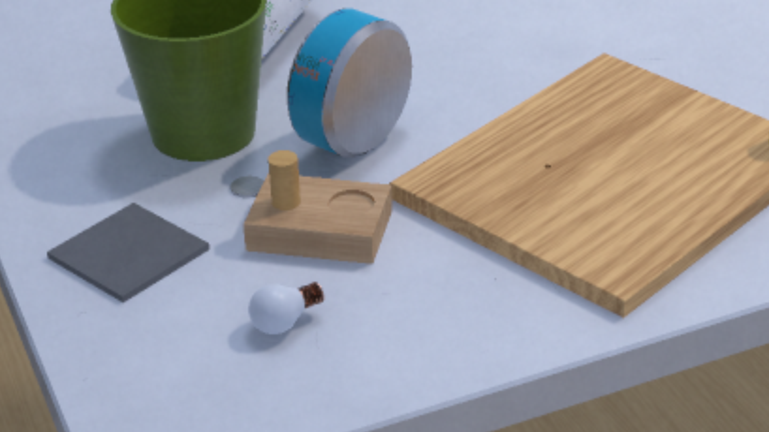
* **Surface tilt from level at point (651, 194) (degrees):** 0
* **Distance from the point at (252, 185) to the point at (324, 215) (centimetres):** 7.4
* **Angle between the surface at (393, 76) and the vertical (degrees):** 0
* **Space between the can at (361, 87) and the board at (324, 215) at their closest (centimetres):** 2.7
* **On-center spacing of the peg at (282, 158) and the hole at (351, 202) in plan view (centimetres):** 3.7
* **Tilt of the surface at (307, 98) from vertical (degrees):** 13
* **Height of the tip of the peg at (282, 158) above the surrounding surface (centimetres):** 3.0
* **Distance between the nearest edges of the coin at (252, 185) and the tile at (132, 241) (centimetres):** 4.7
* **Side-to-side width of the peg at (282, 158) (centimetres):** 1.6
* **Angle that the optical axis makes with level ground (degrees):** 35
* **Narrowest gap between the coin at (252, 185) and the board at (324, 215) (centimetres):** 0.8
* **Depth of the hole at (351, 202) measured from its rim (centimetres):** 0.3
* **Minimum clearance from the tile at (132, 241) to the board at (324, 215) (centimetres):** 2.0
